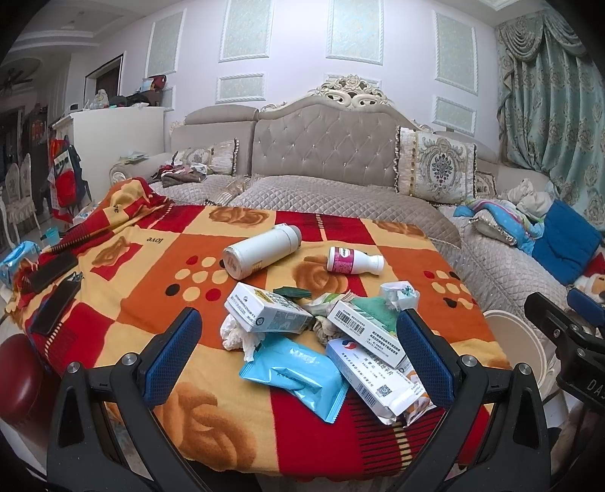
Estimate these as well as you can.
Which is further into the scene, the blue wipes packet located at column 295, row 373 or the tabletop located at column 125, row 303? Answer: I'd go with the tabletop.
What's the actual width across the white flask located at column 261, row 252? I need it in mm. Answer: About 62 mm.
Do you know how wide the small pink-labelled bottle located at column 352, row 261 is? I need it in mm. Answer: Around 48 mm, I'd say.
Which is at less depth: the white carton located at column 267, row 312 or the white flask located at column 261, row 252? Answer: the white carton
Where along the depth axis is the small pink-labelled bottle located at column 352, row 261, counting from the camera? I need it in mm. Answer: It's roughly 434 mm from the lens.
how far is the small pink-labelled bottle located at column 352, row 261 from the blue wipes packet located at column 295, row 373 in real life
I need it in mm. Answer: About 255 mm.
